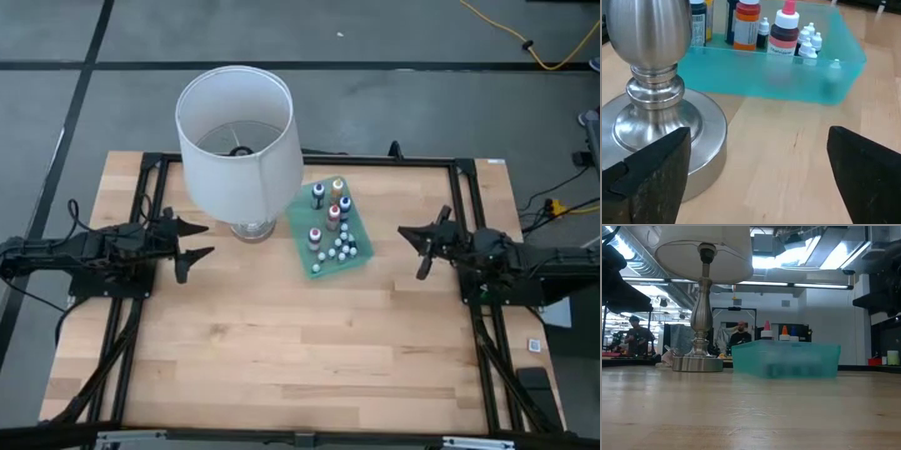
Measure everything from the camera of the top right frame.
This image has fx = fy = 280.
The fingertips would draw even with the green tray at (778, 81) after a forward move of 23.0 cm.
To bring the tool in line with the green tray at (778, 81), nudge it right.
